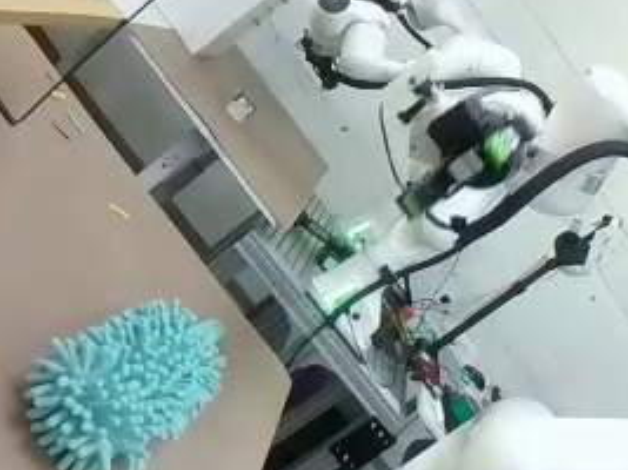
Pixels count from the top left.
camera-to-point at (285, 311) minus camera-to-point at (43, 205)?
3.7 feet
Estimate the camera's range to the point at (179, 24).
7.5 feet
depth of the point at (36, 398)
1.9 feet
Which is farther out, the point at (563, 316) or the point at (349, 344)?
the point at (563, 316)
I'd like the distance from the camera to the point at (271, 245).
6.5 feet
